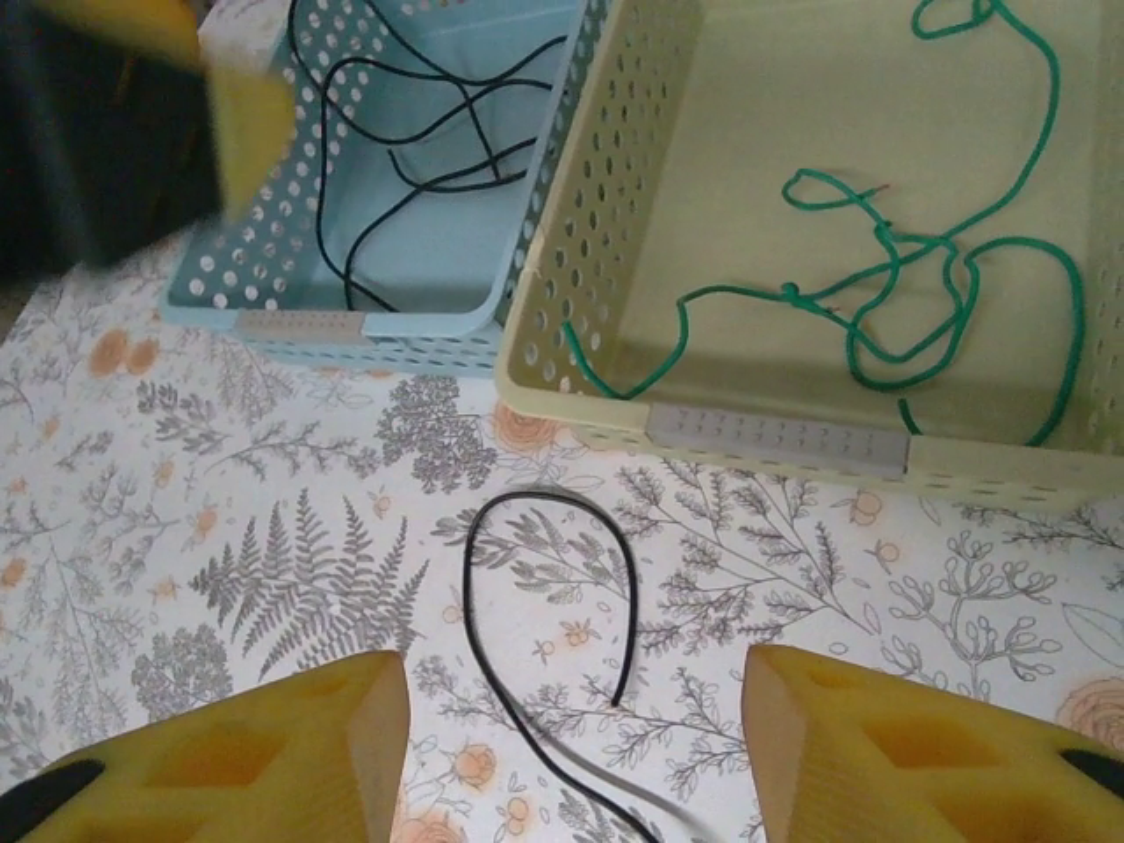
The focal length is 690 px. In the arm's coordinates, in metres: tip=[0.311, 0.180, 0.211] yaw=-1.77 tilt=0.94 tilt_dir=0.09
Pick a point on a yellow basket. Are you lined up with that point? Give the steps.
Yellow basket: pixel (773, 438)
Where the gripper would land if lowered straight down: (763, 720)
Error right in the picture: about 0.024 m
Error up in the picture: about 0.076 m
Picture right, in the arm's axes = (cos(yaw), sin(yaw)) = (cos(-1.77), sin(-1.77)) = (-0.198, -0.980)
Picture up, in the arm's axes = (-sin(yaw), cos(yaw)) = (0.980, -0.198)
Move = error right * picture right + error up * picture up = 0.024 * (-0.198, -0.980) + 0.076 * (0.980, -0.198) = (0.070, -0.039) m
Target = tip + move = (0.311, 0.180) + (0.070, -0.039) = (0.381, 0.141) m
Length of the move = sqrt(0.070^2 + (-0.039)^2) = 0.080 m
Lined up (within 0.02 m)? 0.080 >= 0.02, so no
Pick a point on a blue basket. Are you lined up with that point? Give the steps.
Blue basket: pixel (353, 324)
Where the gripper would land if lowered straight down: (763, 720)
Error right in the picture: about -0.139 m
Error up in the picture: about 0.160 m
Picture right, in the arm's axes = (cos(yaw), sin(yaw)) = (cos(-1.77), sin(-1.77)) = (-0.198, -0.980)
Picture up, in the arm's axes = (-sin(yaw), cos(yaw)) = (0.980, -0.198)
Move = error right * picture right + error up * picture up = -0.139 * (-0.198, -0.980) + 0.160 * (0.980, -0.198) = (0.184, 0.105) m
Target = tip + move = (0.311, 0.180) + (0.184, 0.105) = (0.495, 0.285) m
Length of the move = sqrt(0.184^2 + 0.105^2) = 0.212 m
Lined up (within 0.02 m)? 0.212 >= 0.02, so no
